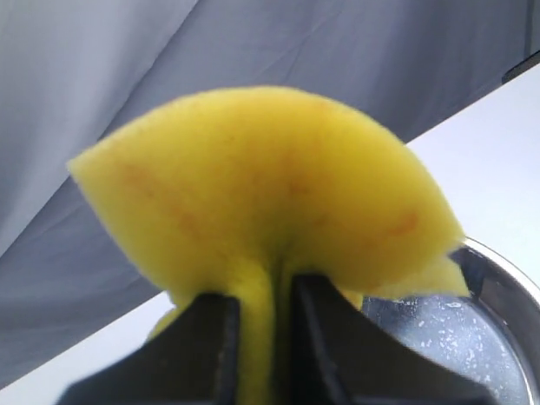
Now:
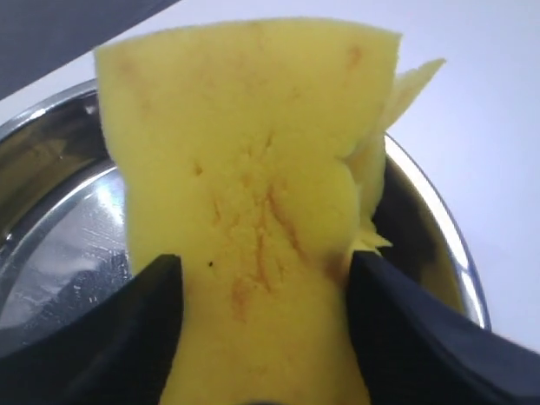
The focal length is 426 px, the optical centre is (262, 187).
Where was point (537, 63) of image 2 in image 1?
out of view
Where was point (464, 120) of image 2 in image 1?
out of view
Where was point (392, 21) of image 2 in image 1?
[519, 182]
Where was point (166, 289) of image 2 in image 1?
on the gripper
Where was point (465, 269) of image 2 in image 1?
out of view
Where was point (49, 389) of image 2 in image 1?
on the gripper
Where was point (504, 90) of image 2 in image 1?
out of view
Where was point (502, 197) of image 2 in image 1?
out of view
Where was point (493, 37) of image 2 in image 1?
out of view
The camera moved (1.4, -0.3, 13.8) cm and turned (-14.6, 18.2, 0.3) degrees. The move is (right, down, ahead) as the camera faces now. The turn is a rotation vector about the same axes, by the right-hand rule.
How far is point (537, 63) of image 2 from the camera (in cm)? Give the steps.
In image 1: out of view, so can't triangulate
Estimated depth ≈ 23.5 cm
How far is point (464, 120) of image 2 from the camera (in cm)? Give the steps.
In image 1: out of view, so can't triangulate
Estimated depth ≈ 22.5 cm
